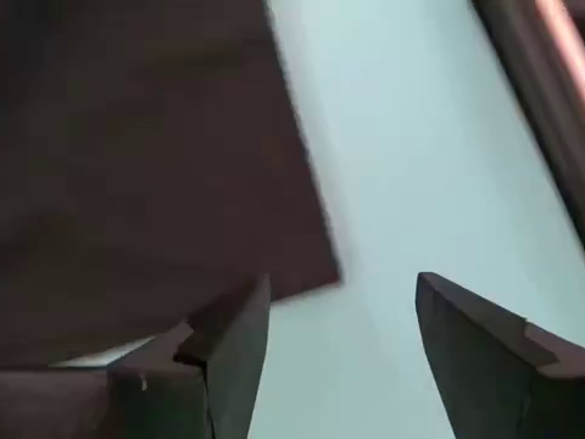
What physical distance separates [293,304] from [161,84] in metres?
0.12

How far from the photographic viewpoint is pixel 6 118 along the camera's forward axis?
191 millimetres

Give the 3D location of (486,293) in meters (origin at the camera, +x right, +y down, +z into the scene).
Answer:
(0.093, 0.035, 0.183)

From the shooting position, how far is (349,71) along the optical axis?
0.20m

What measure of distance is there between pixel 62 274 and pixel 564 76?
0.839ft

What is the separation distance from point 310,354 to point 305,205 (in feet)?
0.22

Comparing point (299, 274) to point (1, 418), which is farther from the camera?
point (299, 274)

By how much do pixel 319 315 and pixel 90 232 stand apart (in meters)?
0.11

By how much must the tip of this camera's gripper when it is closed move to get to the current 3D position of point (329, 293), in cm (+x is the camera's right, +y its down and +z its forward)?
(0.3, 1.5, 7.4)

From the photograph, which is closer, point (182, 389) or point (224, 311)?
point (182, 389)

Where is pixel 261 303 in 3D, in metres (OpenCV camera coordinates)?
(-0.007, 0.021, 0.098)

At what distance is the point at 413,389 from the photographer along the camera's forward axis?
17.6 cm

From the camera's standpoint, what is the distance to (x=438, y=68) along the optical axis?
0.661ft

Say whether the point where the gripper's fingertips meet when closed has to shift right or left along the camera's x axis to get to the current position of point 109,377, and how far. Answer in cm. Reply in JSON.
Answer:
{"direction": "left", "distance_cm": 3.2}

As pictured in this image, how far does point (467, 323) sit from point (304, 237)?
0.373ft

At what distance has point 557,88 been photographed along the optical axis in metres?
0.19

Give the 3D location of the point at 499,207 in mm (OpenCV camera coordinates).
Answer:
(102, -6, 190)

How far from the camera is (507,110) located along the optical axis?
7.78 inches

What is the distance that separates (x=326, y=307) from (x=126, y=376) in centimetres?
14.6

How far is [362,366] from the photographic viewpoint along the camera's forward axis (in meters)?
0.18

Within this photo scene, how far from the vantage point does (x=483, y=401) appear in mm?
73

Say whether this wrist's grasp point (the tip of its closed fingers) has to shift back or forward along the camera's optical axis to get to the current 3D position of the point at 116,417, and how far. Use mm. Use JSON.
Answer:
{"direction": "back", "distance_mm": 70}

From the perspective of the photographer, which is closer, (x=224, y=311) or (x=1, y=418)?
(x=1, y=418)

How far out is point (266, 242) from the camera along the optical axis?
7.29 inches

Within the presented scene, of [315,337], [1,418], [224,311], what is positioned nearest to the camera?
[1,418]

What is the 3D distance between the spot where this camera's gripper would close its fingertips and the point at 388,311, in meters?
0.08

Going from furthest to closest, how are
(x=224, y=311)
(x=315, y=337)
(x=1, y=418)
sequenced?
(x=315, y=337)
(x=224, y=311)
(x=1, y=418)
